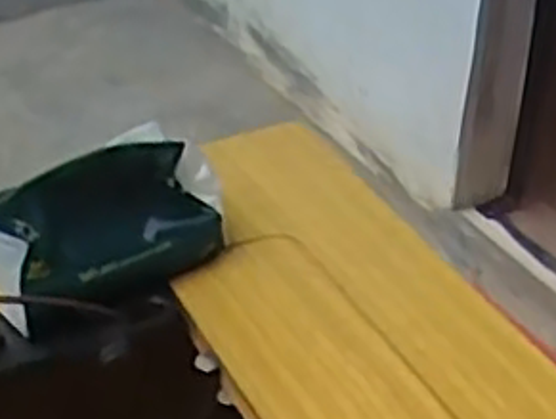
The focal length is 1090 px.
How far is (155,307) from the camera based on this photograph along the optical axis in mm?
661

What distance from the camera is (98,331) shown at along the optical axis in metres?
0.637

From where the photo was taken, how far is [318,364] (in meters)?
0.617

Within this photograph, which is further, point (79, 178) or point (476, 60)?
point (476, 60)

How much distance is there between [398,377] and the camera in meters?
0.606

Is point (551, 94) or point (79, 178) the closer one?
point (79, 178)

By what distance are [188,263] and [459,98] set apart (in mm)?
1245

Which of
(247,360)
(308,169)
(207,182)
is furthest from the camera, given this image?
(308,169)

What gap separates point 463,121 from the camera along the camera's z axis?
1.863 meters

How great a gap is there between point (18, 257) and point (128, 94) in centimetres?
149.3

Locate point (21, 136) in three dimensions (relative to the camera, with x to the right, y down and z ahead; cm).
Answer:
(-49.2, -13.9, 208.6)

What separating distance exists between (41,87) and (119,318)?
1627 mm

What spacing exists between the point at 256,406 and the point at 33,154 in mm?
1554

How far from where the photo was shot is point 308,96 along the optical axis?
2.204m

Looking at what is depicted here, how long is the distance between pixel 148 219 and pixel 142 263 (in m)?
0.028

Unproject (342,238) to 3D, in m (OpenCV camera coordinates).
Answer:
(0.043, 0.019, 0.717)

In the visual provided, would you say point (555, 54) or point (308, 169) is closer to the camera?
point (308, 169)

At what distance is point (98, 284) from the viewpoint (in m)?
0.636

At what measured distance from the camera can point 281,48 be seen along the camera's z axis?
7.446ft

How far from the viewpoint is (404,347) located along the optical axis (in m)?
0.629

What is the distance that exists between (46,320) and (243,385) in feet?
0.400

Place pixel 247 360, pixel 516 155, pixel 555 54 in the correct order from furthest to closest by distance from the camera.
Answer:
pixel 516 155 > pixel 555 54 > pixel 247 360

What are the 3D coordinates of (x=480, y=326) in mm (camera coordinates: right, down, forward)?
(119, 69, 645)
